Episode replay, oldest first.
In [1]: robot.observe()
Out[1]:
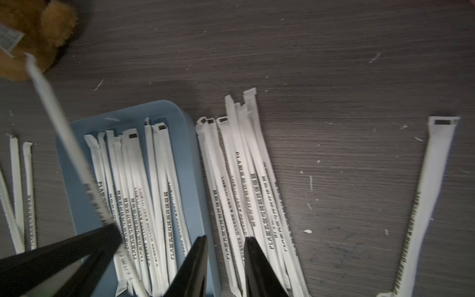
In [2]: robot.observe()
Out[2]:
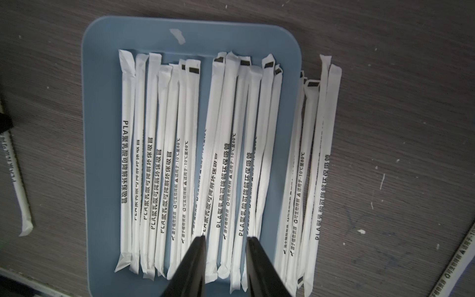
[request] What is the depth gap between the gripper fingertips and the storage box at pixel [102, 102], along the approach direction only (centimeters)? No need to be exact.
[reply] 9 centimeters
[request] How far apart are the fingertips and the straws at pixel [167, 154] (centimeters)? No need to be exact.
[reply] 12 centimeters
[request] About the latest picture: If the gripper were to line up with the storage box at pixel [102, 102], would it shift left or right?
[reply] Left
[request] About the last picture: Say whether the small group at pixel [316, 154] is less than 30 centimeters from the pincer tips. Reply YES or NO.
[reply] YES
